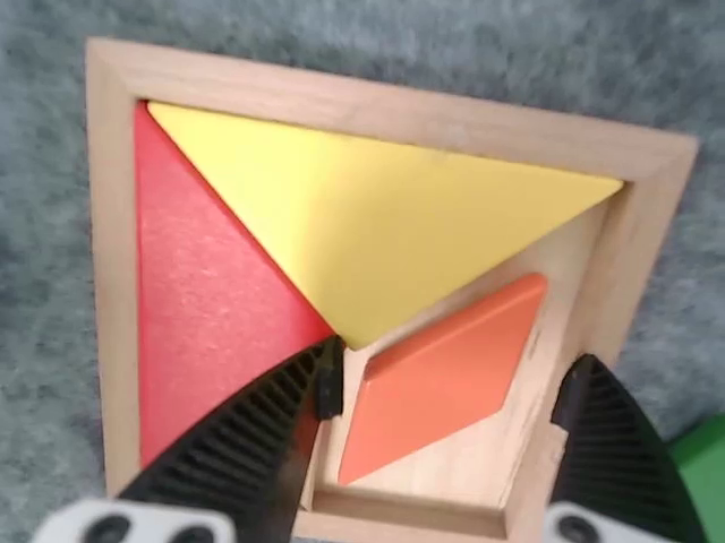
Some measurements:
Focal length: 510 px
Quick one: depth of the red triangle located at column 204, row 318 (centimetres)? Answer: 11.9 cm.
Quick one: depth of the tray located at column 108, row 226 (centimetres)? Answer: 11.2 cm.
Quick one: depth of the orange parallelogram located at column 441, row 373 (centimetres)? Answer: 12.3 cm.
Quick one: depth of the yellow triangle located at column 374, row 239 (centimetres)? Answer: 11.0 cm.
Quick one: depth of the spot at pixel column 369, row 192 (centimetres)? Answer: 10.6 cm.
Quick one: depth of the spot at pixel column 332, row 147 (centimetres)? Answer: 10.3 cm.
